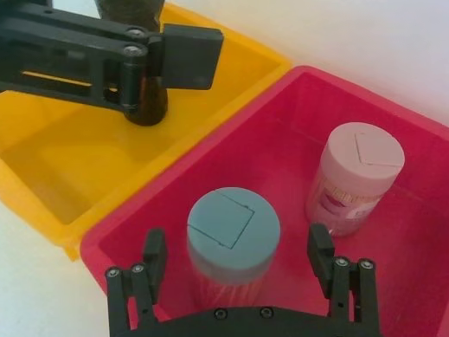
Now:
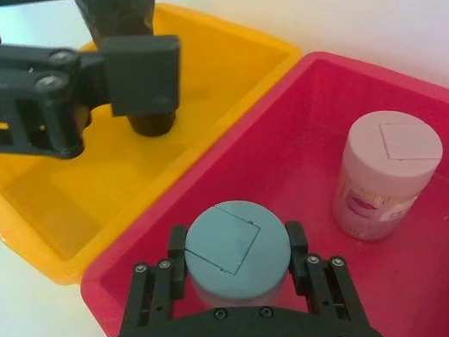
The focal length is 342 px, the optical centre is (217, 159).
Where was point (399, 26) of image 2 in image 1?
[378, 53]
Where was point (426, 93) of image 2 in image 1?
[395, 112]
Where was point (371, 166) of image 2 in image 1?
[345, 167]
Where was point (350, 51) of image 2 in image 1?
[335, 69]
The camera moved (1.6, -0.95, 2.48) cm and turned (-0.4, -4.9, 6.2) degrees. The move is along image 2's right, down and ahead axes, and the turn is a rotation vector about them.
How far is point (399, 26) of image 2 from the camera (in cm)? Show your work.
In image 1: (378, 53)
Lens distortion: small
With the camera's turn undone = (378, 53) rotated by (0.4, 4.9, -6.2) degrees = (402, 26)
Disparity in x = 402 - 399 = 3 px, too small to triangulate
Depth by eye: about 24.7 cm
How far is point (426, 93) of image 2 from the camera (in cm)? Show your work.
In image 1: (395, 112)
Lens distortion: small
With the camera's turn undone = (395, 112) rotated by (0.4, 4.9, -6.2) degrees = (427, 86)
Disparity in y = 86 - 93 = -7 px, too small to triangulate
Depth by eye: about 21.9 cm
